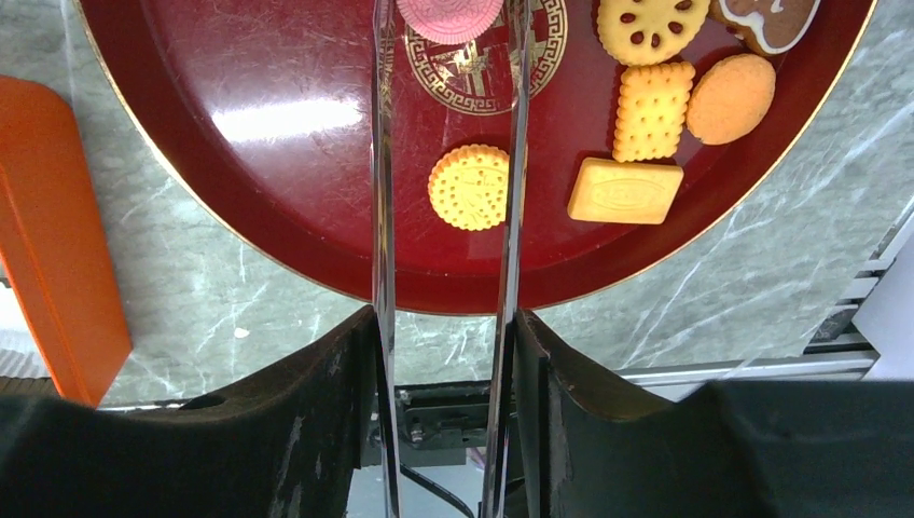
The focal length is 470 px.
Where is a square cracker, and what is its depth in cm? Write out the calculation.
Pixel: (651, 108)
Edge pixels: (649, 158), (658, 64)
Size in the image = √((658 − 649)² + (158 − 64)²) = 94 px
True size ≈ 4.5 cm
Distance from the camera = focal length × true size / size in the image = 470 × 4.5 / 94 = 22.5 cm
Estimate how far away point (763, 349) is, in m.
0.370
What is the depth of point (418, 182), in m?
0.248
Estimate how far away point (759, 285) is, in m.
0.322
